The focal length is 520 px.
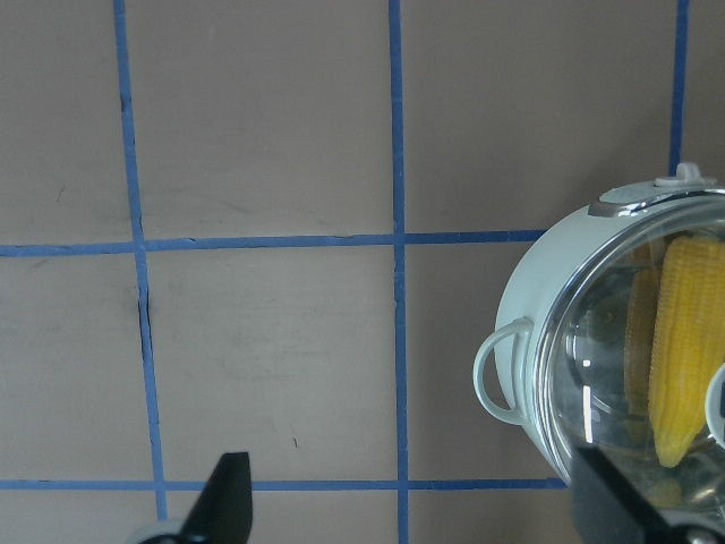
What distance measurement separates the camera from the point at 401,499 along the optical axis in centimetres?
50.9

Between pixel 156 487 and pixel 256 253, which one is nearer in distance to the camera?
pixel 256 253

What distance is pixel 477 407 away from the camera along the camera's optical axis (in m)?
0.493

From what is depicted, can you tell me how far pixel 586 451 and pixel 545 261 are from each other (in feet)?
0.857

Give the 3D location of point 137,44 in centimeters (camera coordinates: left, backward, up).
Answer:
(20.2, -46.0, 19.9)

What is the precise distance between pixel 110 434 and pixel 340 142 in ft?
1.180

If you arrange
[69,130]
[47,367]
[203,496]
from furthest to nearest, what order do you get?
[47,367], [69,130], [203,496]

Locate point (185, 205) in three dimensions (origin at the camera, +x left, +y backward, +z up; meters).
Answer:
(0.166, -0.478, 0.060)

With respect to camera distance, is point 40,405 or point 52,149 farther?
point 40,405

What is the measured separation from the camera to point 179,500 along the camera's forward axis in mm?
519

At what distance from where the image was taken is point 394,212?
18.54 inches

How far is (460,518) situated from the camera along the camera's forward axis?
50.9 centimetres

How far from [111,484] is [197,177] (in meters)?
0.317

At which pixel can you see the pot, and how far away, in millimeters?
[520,295], 396 millimeters

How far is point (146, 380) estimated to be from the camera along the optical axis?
0.503 metres

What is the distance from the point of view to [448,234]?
47.1 cm

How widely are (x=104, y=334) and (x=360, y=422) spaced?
0.845ft

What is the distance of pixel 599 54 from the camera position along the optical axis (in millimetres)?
445
